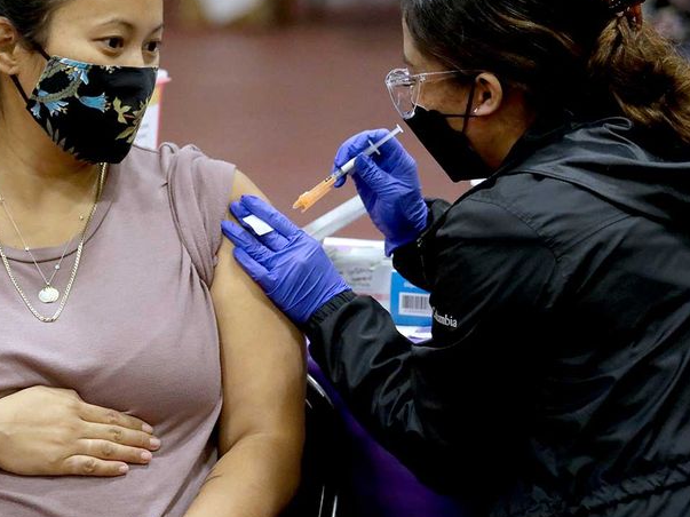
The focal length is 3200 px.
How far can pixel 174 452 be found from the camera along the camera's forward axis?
403 cm

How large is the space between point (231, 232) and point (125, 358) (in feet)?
0.95

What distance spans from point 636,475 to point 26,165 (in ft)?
3.56

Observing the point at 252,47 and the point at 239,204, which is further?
the point at 252,47

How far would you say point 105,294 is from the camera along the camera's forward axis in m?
4.03

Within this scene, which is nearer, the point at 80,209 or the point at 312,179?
the point at 80,209

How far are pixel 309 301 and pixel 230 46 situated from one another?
41.2ft

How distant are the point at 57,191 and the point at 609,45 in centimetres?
89

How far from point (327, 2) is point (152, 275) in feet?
49.1

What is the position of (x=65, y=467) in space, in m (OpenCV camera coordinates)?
(-0.34, 0.25, 3.85)

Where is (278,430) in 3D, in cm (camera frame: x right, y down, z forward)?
(-8, 22, 404)

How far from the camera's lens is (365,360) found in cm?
392

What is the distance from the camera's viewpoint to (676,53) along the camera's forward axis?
12.5 ft

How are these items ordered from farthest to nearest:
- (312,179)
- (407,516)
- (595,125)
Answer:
(312,179), (407,516), (595,125)

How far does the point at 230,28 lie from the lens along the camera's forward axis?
57.9 feet

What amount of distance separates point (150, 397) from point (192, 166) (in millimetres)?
446

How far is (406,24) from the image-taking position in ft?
12.6

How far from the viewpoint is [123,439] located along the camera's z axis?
154 inches

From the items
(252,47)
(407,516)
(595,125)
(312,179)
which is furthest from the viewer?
(252,47)

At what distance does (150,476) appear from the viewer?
3966mm

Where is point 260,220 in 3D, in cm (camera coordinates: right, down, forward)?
(-11, -5, 416)

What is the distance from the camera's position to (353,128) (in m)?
12.7

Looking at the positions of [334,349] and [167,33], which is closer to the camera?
[334,349]
